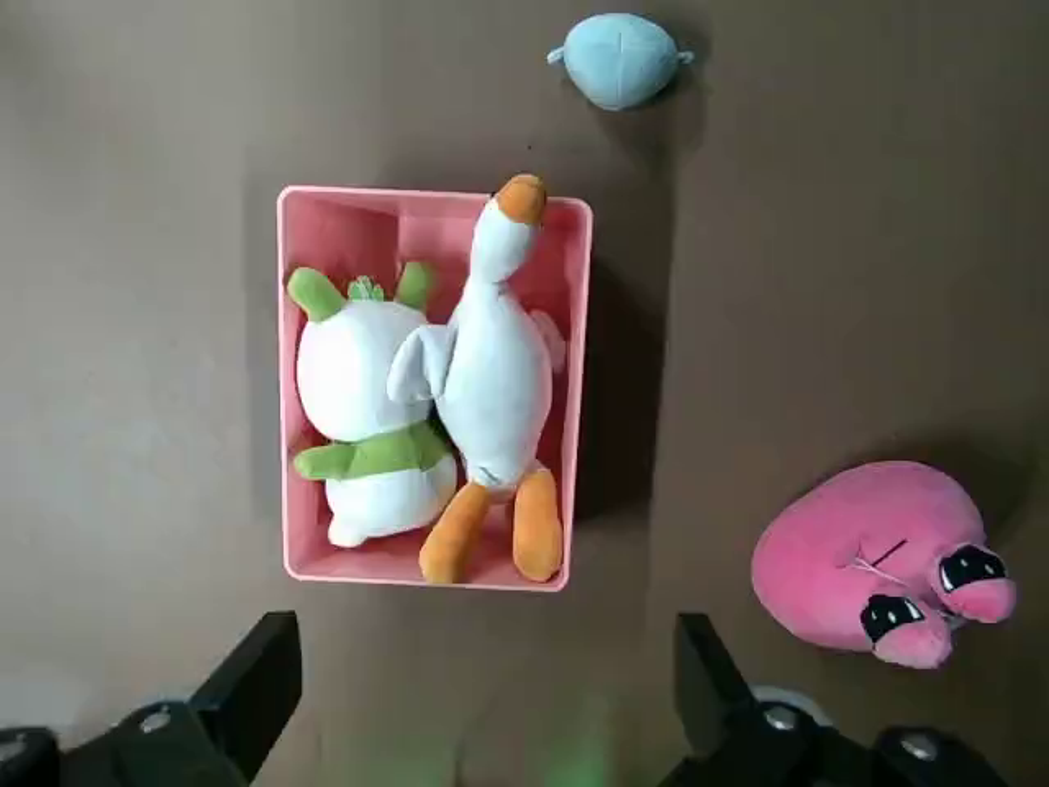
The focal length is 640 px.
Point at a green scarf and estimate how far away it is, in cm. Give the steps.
Pixel: (413, 446)
Endpoints: (300, 475), (443, 441)
Apparent size = sqrt((443 - 300)**2 + (475 - 441)**2) = 147 px
Actual size ~ 12.0 cm
Distance = focal length * actual size / apparent size = 640 * 12.0 / 147 = 52.2 cm
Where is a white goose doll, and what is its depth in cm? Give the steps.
Pixel: (485, 364)
Endpoints: (389, 378), (551, 378)
Apparent size = 551 - 389 = 162 px
Actual size ~ 13.5 cm
Distance = focal length * actual size / apparent size = 640 * 13.5 / 162 = 53.3 cm
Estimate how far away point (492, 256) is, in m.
0.489
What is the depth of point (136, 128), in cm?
56.8
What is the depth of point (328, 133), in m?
0.566
